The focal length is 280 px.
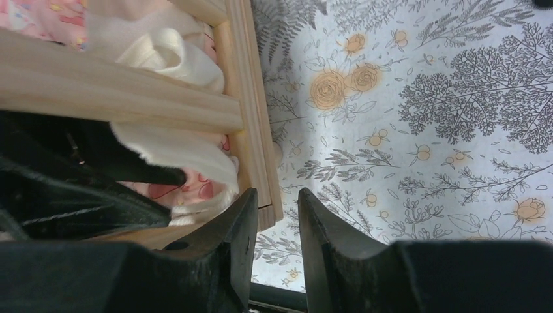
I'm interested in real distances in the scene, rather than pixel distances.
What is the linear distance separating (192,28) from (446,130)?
0.783ft

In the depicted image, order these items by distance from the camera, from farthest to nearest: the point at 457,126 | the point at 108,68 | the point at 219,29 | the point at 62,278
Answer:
the point at 457,126, the point at 219,29, the point at 108,68, the point at 62,278

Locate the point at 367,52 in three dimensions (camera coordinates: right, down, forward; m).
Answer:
(0.093, -0.113, 0.296)

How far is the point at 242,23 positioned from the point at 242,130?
3.85 inches

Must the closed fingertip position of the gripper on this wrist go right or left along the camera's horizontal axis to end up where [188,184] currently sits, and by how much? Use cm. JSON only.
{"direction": "left", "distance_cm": 6.7}

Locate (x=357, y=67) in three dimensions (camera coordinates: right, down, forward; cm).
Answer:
(8.3, -9.9, 30.1)

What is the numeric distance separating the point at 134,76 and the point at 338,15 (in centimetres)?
24.8

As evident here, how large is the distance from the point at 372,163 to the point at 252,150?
0.450 feet

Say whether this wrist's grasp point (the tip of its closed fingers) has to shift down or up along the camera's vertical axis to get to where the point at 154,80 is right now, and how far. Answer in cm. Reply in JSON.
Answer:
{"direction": "up", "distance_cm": 6.1}

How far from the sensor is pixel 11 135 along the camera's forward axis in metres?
0.138

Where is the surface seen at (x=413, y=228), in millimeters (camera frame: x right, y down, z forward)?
(132, 68, 276)

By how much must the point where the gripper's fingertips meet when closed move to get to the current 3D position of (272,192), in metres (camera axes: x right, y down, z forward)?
(-0.005, 0.010, 0.090)

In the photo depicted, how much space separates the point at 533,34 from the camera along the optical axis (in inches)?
9.17

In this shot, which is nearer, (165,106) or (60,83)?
(60,83)

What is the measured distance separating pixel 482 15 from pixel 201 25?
0.245 m

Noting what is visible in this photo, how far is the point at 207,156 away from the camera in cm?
18.5

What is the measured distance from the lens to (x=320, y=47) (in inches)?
12.59

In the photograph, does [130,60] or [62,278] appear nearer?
[62,278]

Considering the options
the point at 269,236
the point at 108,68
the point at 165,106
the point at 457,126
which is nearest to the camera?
the point at 108,68

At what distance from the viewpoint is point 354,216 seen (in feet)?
0.996

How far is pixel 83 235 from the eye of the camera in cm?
18.6

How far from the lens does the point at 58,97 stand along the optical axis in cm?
11.1

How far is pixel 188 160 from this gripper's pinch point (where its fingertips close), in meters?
0.061

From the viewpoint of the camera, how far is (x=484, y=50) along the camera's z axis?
248 millimetres

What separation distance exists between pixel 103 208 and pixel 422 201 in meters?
0.268

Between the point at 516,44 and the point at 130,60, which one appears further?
the point at 516,44

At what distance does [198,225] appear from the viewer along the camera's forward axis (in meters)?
0.174
